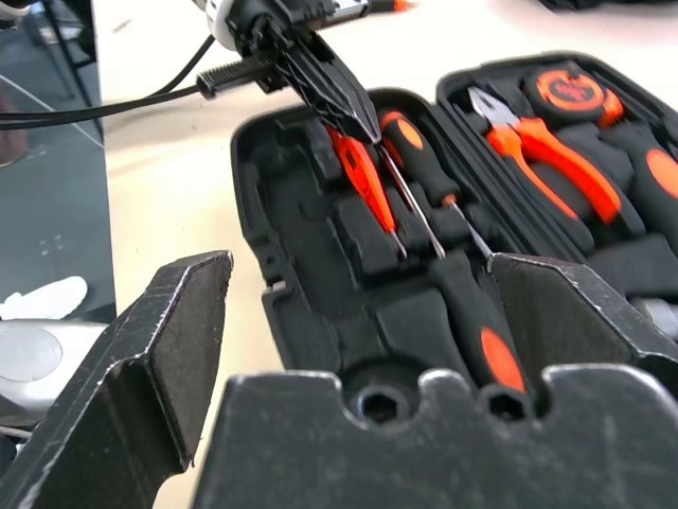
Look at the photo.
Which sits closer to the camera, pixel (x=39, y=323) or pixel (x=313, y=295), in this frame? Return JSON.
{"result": "pixel (x=313, y=295)"}
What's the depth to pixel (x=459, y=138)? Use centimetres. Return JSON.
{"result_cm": 27}
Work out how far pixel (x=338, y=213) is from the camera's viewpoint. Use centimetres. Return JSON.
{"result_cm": 24}
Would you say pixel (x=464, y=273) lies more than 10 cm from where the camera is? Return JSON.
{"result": true}
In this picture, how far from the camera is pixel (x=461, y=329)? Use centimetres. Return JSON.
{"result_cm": 19}
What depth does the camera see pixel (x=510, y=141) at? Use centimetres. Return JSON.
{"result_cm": 26}
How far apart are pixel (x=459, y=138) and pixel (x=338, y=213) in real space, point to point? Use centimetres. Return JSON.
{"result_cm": 10}
